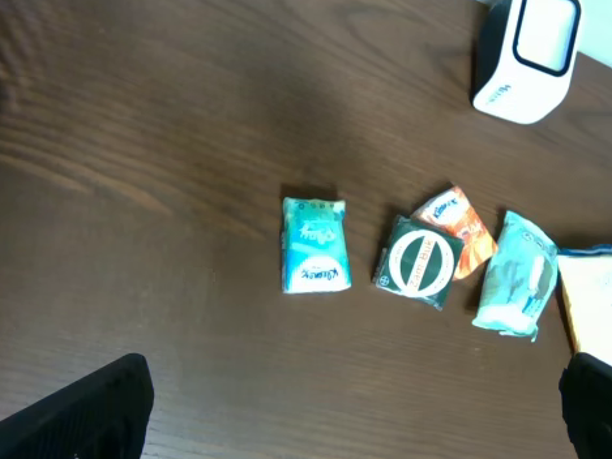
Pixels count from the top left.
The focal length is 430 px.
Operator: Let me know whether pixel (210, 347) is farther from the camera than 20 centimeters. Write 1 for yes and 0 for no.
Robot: 1
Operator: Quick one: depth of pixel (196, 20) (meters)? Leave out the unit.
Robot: 0.388
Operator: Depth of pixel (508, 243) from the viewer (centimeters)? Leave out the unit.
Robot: 38.3
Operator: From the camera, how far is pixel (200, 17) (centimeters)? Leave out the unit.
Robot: 38.9
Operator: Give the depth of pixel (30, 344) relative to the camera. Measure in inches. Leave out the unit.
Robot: 12.0
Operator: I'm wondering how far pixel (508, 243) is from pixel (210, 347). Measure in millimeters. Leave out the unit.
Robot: 279
